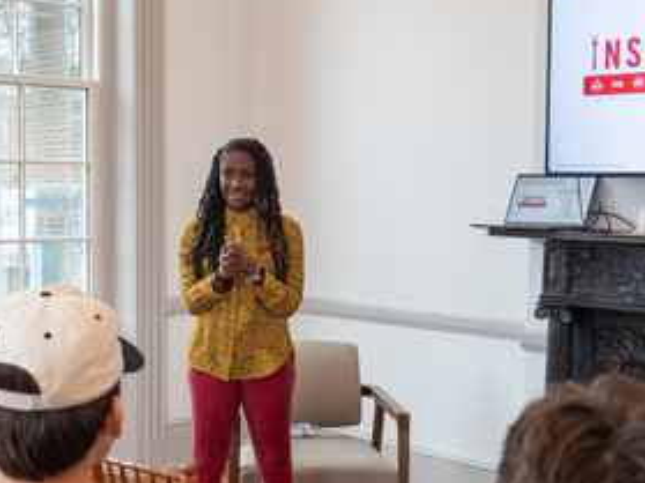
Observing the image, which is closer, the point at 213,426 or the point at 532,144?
the point at 213,426

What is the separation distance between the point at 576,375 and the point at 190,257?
147 cm

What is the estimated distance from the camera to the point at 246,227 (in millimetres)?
3586

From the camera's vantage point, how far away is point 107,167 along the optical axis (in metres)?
5.02

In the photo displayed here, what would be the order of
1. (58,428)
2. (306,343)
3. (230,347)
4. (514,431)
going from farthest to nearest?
1. (306,343)
2. (230,347)
3. (58,428)
4. (514,431)

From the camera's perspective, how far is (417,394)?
4.81 meters

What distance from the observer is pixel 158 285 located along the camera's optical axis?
5.06 metres

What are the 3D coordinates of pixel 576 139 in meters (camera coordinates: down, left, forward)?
(-0.36, -0.90, 4.00)

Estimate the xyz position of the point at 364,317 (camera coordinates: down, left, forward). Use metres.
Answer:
(0.36, -0.19, 5.00)

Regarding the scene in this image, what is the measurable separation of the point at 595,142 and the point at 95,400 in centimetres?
300

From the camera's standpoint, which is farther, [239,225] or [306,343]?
[306,343]

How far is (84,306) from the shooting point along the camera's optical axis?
133 cm

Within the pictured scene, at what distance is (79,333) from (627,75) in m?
2.99

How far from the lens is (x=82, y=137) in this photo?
4.96 metres

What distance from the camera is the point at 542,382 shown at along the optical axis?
167 inches

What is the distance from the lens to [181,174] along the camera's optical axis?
17.0 feet

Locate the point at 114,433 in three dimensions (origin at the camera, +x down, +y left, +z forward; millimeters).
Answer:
(245, 266, 1339)

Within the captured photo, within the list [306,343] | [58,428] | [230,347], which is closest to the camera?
[58,428]

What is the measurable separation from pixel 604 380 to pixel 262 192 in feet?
8.71

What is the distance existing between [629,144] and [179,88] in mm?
2210

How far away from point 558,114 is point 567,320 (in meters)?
0.75

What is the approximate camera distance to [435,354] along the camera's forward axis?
473 cm

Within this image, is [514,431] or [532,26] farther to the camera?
[532,26]
